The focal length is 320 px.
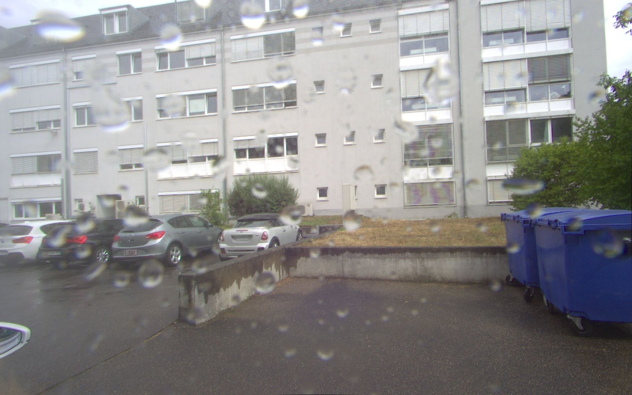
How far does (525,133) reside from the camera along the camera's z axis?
1733 cm

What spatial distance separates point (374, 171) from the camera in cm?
1856

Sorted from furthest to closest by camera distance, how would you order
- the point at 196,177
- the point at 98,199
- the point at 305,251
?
1. the point at 98,199
2. the point at 196,177
3. the point at 305,251

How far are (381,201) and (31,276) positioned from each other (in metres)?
15.1

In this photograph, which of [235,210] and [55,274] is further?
[235,210]

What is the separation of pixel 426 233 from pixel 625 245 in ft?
21.3

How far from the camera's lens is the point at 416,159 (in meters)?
18.2

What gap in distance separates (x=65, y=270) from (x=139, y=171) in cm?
1324

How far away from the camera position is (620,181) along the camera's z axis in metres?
7.66

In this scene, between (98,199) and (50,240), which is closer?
(50,240)

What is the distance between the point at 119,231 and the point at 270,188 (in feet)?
22.1

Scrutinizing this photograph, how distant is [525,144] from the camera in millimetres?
17259

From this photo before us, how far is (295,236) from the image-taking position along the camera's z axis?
1116 centimetres

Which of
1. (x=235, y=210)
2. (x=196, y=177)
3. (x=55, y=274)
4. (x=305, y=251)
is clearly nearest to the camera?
(x=305, y=251)

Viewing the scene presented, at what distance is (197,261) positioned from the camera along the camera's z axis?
399 inches

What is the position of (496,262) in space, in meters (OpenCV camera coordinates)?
(3.26, 1.02, 5.85)

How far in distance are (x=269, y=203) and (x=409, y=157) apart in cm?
889

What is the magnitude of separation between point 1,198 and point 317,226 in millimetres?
24606

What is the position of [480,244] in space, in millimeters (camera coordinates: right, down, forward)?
(3516, 846, 6916)

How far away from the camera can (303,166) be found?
63.3ft

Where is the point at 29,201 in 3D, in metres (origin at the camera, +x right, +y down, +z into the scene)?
(-20.24, -0.12, 22.83)

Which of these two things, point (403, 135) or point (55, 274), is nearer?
point (55, 274)

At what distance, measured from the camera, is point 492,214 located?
1741 cm
